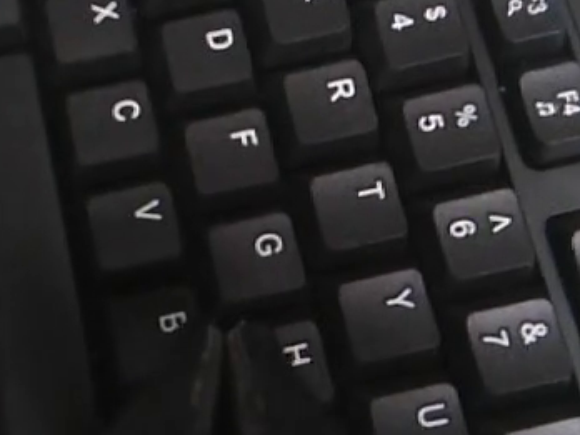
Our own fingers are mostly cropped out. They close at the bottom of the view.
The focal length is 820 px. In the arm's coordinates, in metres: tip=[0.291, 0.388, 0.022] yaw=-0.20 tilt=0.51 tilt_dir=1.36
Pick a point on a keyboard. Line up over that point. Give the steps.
Keyboard: at (312, 84)
Spot straight below the gripper: (220, 416)
Gap right in the picture ≈ 0.015 m
Gap up in the picture ≈ 0.057 m
Picture right, in the arm's axes = (cos(yaw), sin(yaw)) = (cos(-0.20), sin(-0.20)) = (0.980, -0.199)
Picture up, in the arm's axes = (-sin(yaw), cos(yaw)) = (0.199, 0.980)
Move = gap right × picture right + gap up × picture up = 0.015 × (0.980, -0.199) + 0.057 × (0.199, 0.980) = (0.026, 0.053) m
Goal = tip + move = (0.291, 0.388) + (0.026, 0.053) = (0.317, 0.441) m
Length of the move = √(0.026² + 0.053²) = 0.059 m
Lined up to begin with (within 0.02 m)? 0.059 ≥ 0.02, so no
